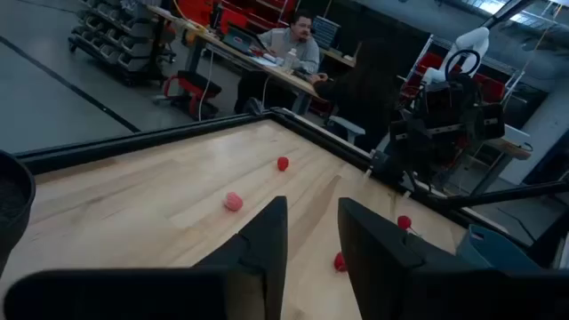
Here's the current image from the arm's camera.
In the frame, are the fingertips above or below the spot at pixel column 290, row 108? below
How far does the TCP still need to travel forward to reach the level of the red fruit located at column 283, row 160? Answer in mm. ~428 mm
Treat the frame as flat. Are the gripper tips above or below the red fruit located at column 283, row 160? below
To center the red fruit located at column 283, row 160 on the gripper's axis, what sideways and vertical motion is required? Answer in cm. 1.8 cm left, then 13.1 cm down
